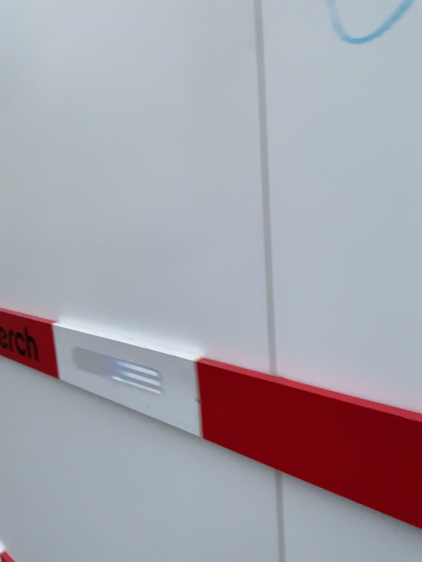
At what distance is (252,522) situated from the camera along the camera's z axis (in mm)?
820

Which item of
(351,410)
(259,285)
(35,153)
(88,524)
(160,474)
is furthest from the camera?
(88,524)

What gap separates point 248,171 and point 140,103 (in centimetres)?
27

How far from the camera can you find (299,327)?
0.69m

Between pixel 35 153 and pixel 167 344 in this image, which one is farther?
pixel 35 153

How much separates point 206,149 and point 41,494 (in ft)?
4.09

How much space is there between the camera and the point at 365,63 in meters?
0.56

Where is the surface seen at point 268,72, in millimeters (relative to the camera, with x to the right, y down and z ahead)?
(81, -281, 652)

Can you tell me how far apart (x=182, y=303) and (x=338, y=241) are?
333 millimetres

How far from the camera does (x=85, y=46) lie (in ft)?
3.06

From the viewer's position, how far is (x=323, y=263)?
2.10 feet

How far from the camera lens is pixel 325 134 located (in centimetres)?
61

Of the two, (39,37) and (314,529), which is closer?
(314,529)

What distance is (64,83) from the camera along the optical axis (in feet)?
3.31

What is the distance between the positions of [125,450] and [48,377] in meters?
0.34

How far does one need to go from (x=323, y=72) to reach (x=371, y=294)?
0.29m

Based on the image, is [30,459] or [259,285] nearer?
[259,285]

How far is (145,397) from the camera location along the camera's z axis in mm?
940

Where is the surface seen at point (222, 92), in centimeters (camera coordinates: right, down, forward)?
(2, -28, 71)

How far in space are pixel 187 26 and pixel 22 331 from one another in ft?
3.09

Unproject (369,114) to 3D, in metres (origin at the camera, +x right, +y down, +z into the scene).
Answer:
(0.19, -0.19, 0.56)

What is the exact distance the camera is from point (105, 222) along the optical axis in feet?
3.17

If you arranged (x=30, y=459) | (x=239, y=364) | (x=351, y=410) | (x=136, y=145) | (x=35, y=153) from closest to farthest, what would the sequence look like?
(x=351, y=410), (x=239, y=364), (x=136, y=145), (x=35, y=153), (x=30, y=459)
